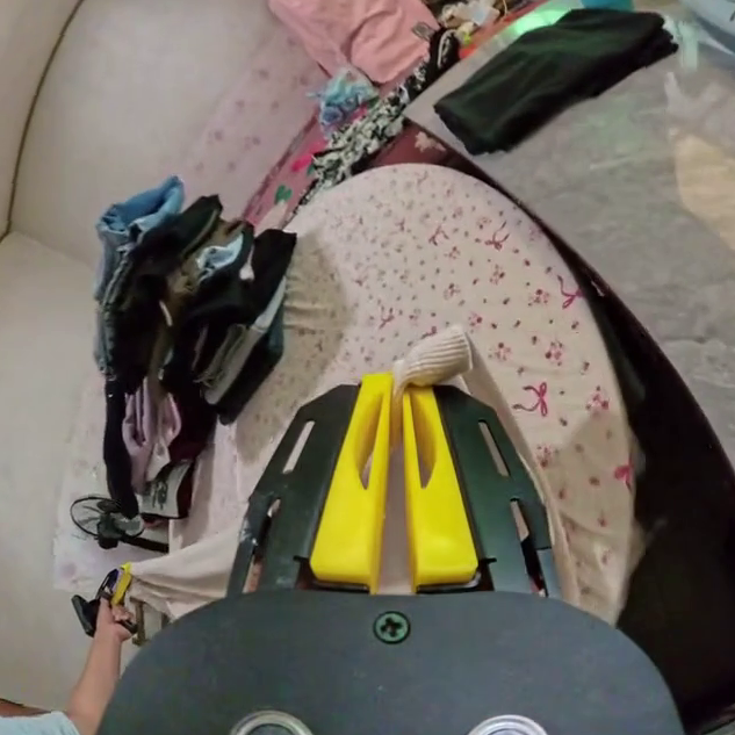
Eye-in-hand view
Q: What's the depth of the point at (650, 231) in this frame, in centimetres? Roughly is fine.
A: Approx. 14 cm
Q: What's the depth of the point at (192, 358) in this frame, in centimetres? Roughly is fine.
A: Approx. 47 cm
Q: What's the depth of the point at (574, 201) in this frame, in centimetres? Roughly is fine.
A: Approx. 19 cm
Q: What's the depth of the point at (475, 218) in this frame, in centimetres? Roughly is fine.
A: Approx. 29 cm
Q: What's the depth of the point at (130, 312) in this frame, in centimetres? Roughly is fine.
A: Approx. 39 cm
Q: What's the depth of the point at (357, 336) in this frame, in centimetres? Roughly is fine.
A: Approx. 37 cm
